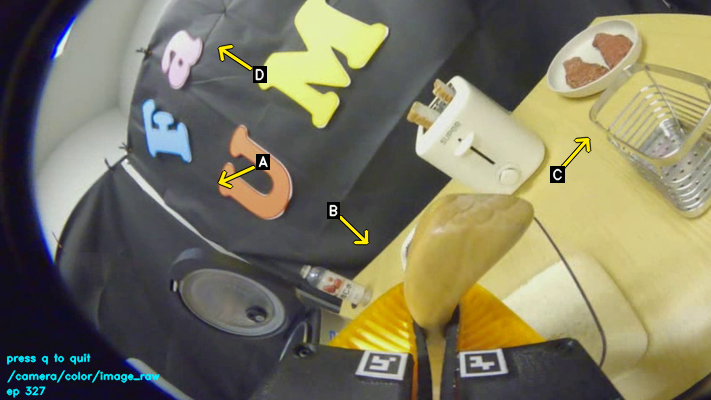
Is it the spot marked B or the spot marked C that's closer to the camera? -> spot marked C
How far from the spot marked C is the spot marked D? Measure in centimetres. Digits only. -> 104.3
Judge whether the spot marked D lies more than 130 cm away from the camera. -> no
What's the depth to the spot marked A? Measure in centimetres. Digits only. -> 91.8
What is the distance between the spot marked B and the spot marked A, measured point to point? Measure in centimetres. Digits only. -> 58.6
